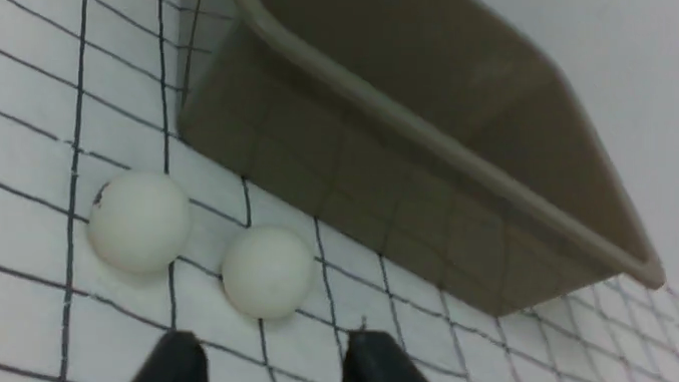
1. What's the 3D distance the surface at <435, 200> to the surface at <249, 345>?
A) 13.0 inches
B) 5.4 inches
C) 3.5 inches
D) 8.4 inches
B) 5.4 inches
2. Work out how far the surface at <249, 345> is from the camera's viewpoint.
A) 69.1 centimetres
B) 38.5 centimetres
B) 38.5 centimetres
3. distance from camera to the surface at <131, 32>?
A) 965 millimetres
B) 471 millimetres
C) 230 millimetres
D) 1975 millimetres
B) 471 millimetres
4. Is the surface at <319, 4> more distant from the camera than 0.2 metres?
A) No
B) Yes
B) Yes
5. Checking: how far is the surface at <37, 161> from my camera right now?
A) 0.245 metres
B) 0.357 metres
B) 0.357 metres
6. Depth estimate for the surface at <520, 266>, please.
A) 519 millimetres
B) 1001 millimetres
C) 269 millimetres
A) 519 millimetres
